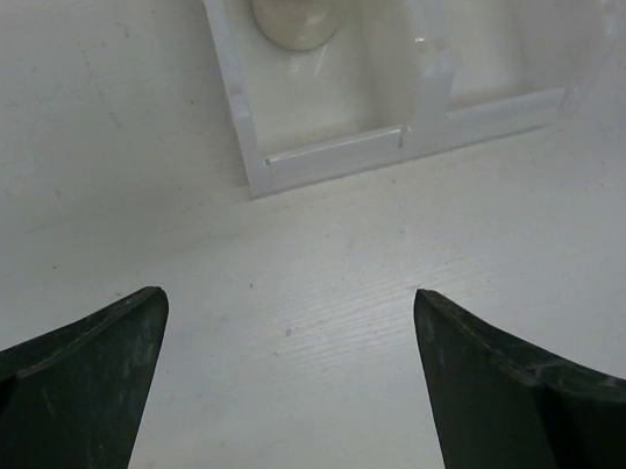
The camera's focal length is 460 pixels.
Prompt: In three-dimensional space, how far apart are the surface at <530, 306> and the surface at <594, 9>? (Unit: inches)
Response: Straight line: 8.4 in.

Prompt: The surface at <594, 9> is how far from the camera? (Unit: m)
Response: Around 0.283 m.

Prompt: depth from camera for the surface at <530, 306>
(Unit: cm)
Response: Looks like 37.0 cm.

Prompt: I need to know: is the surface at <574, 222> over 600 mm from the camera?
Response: no

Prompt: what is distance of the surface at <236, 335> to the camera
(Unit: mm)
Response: 336 mm.

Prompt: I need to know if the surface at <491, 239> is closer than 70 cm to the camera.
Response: yes

